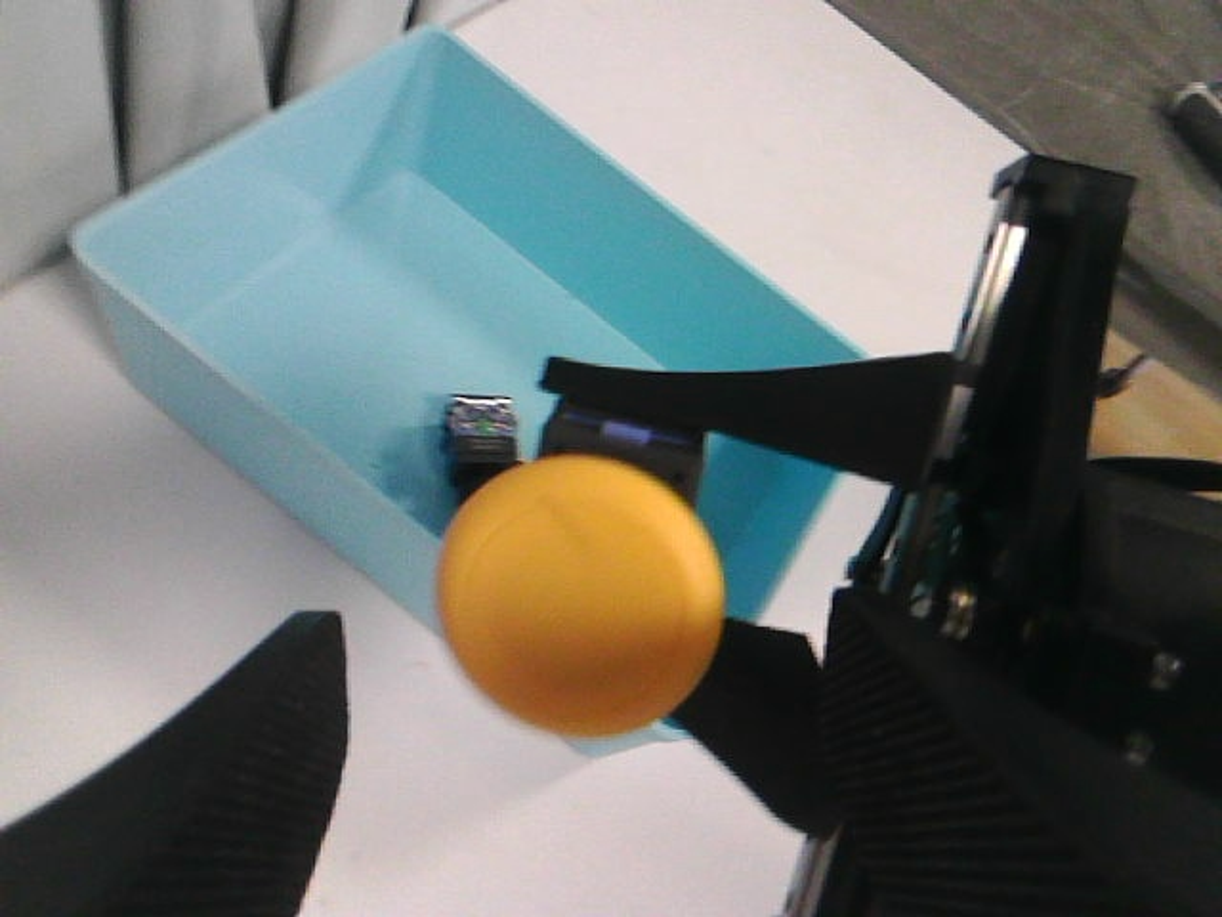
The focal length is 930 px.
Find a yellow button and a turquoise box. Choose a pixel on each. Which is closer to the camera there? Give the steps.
Yellow button: at (579, 574), depth ≈ 11.6 cm
Turquoise box: at (409, 237), depth ≈ 55.5 cm
Compare the depths: 11.6 < 55.5
Answer: yellow button
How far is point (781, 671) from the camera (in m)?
0.18
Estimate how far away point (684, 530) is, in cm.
12.0
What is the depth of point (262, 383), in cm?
47.6
